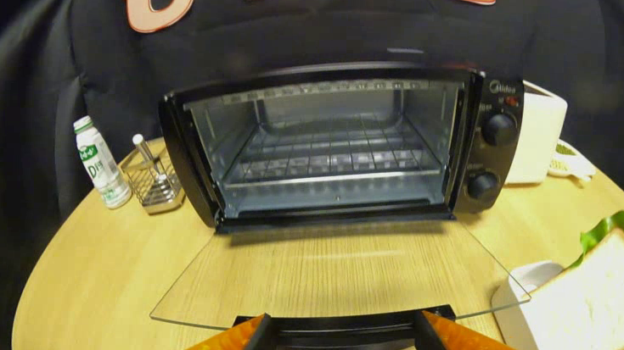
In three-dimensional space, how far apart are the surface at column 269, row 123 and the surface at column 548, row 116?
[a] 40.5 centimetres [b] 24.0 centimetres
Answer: [a] 40.5 centimetres
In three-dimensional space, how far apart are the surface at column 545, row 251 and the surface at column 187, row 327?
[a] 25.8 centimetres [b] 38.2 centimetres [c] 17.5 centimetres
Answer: [b] 38.2 centimetres
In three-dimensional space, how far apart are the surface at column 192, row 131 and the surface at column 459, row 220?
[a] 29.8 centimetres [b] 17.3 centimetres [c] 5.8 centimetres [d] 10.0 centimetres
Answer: [a] 29.8 centimetres
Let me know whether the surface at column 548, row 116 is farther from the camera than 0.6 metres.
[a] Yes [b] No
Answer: [b] No
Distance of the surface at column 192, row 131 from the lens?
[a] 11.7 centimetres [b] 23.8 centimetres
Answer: [b] 23.8 centimetres
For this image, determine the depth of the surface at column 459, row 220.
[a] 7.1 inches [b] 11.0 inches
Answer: [b] 11.0 inches
